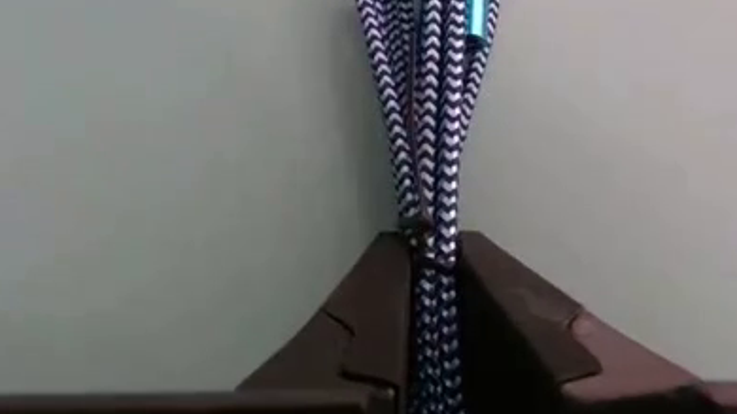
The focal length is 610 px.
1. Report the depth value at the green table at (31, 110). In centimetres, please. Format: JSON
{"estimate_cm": 12.3}
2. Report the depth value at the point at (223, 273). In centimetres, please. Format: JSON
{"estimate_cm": 11.5}
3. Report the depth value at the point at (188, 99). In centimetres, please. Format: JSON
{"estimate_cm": 12.5}
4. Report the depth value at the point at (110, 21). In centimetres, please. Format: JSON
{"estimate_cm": 13.0}
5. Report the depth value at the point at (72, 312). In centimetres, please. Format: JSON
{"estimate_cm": 11.2}
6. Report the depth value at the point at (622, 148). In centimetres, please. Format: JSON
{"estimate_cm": 12.7}
